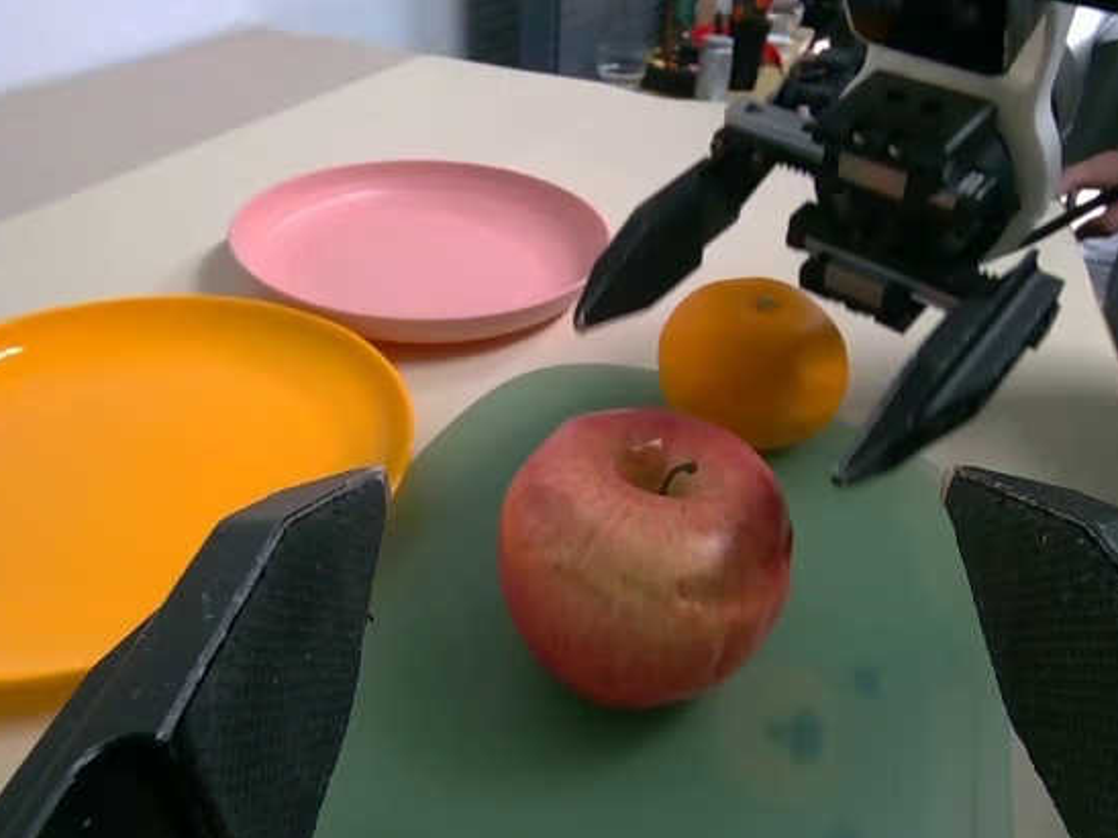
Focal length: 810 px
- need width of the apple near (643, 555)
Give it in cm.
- approx. 7.0cm
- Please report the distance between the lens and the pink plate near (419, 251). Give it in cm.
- approx. 43.4cm
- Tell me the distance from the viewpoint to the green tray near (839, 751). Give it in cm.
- approx. 21.4cm
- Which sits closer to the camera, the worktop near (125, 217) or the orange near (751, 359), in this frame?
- the orange
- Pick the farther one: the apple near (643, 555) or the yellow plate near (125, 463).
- the yellow plate
